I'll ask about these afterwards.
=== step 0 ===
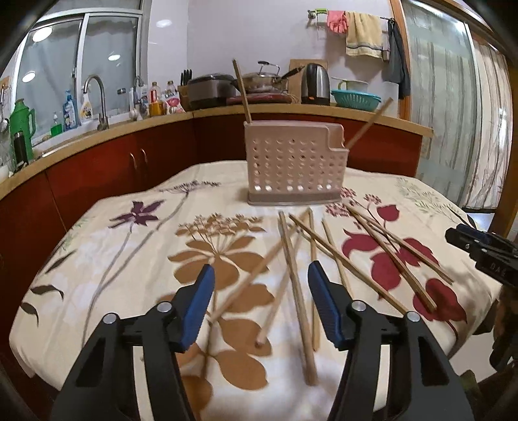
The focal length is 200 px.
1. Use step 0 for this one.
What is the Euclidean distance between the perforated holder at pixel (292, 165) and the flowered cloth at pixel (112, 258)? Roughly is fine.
328 mm
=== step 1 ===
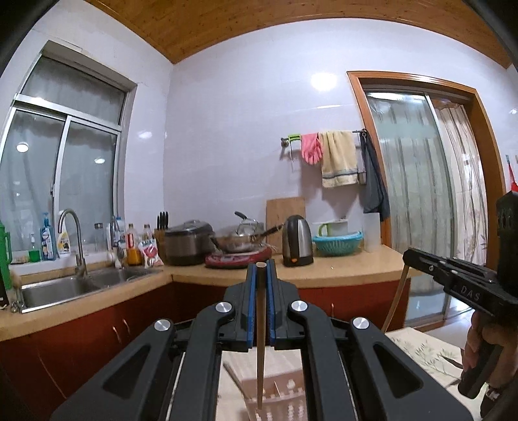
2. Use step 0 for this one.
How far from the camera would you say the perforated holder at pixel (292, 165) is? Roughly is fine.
323 mm
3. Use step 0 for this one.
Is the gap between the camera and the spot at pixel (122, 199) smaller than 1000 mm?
yes
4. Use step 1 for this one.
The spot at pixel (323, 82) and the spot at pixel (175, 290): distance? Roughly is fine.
1704 mm
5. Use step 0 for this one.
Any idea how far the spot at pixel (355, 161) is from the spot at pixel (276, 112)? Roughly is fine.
379 mm
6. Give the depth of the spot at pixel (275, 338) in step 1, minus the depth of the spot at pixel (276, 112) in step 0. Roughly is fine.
-677 mm
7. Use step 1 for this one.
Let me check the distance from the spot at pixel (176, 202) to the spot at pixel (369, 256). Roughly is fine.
1472 mm
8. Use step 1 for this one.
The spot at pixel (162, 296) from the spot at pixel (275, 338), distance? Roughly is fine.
960 mm
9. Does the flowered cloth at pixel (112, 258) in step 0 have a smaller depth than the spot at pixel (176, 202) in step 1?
yes
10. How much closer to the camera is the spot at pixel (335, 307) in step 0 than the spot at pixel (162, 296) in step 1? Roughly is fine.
750 mm
